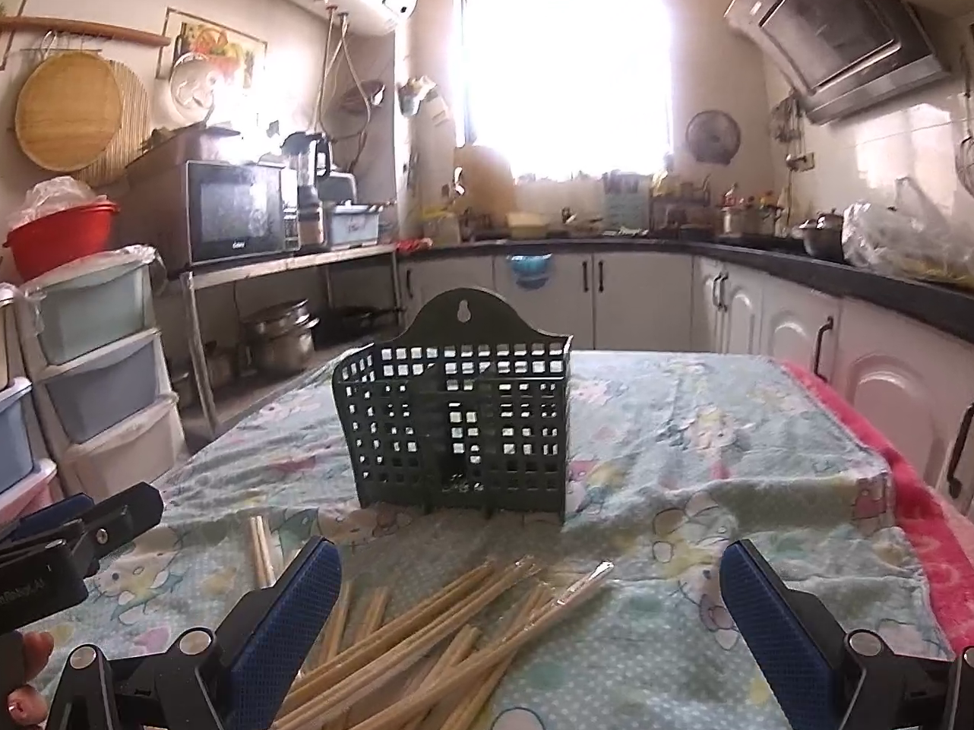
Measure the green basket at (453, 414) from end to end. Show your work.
Actual span ≈ 17.7 cm
Edge pixels: (445, 506), (455, 289)
Span in the image = √((455 − 445)² + (506 − 289)²) = 217 px
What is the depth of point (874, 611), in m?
0.21
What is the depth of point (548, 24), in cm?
195.9
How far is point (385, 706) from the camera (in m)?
0.19
